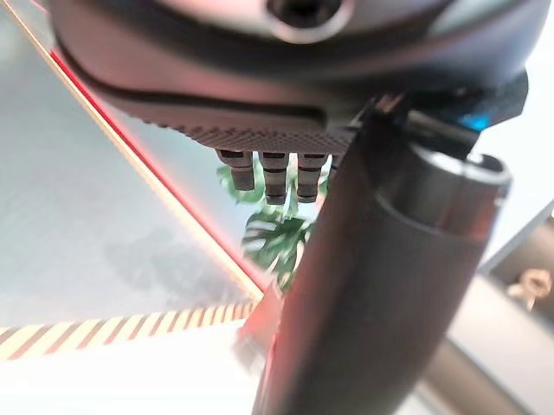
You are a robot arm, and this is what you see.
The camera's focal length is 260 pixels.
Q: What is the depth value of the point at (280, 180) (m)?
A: It's about 0.154 m away.
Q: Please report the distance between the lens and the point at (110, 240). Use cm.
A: Depth: 105.4 cm.
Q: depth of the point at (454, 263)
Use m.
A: Around 0.062 m.
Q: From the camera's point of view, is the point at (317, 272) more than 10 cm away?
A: Nope
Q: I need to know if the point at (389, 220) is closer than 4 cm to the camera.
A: Nope
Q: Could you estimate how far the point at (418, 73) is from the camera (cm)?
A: I'd estimate 5.1 cm.
